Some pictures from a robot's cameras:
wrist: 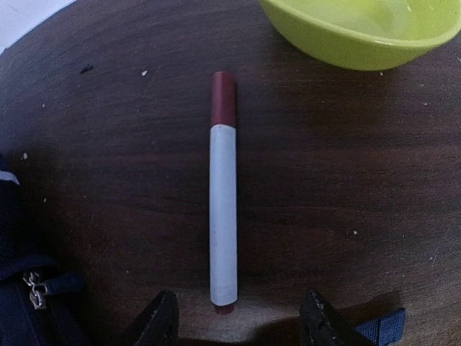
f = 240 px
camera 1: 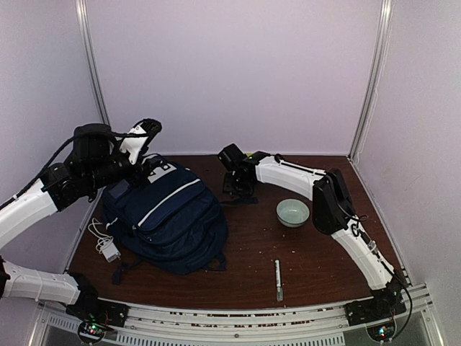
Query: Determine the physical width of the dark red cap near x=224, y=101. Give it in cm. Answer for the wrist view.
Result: 1.2cm
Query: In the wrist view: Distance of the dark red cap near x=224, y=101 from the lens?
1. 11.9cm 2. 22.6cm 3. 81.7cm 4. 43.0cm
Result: 1.
